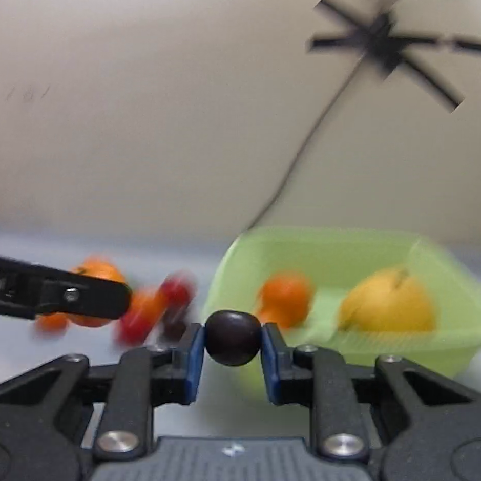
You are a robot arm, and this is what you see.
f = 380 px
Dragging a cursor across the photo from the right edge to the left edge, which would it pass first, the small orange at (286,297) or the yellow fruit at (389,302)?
the yellow fruit
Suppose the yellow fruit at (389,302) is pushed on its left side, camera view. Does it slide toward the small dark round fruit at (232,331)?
no
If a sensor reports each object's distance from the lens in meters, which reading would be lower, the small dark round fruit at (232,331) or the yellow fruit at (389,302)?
the small dark round fruit
